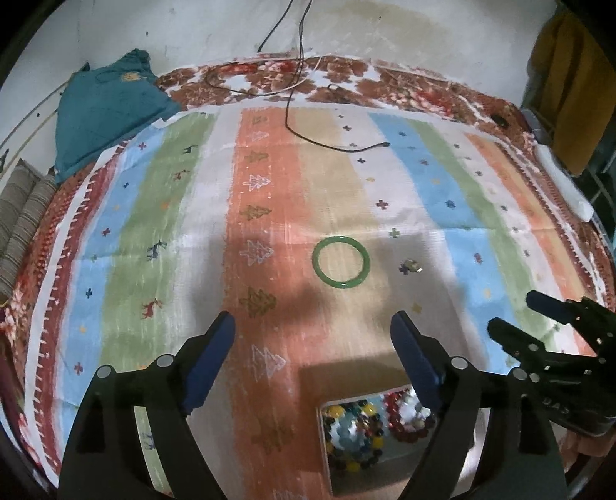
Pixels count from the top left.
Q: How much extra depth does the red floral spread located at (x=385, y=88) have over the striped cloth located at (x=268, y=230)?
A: 312 mm
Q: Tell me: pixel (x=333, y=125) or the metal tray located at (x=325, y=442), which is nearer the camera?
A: The metal tray located at (x=325, y=442)
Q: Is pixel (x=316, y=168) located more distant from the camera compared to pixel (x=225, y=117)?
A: Nope
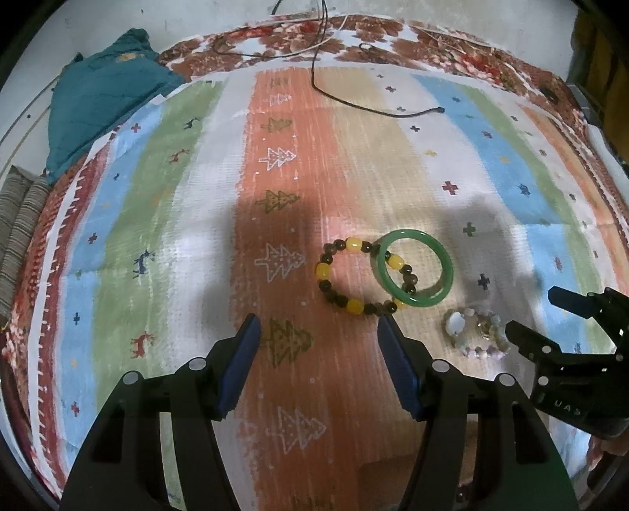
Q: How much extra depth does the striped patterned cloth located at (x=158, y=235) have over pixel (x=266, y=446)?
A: 76 mm
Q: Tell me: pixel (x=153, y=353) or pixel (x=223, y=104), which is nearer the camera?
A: Pixel (x=153, y=353)
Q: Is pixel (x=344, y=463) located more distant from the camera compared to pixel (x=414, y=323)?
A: Nope
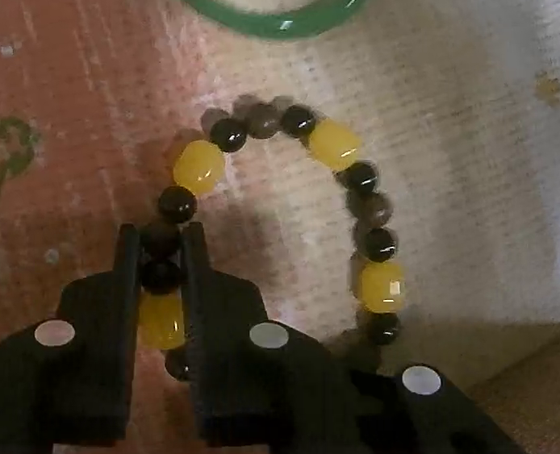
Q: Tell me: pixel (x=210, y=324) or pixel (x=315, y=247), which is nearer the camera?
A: Pixel (x=210, y=324)
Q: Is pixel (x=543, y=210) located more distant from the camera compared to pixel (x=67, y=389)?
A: Yep
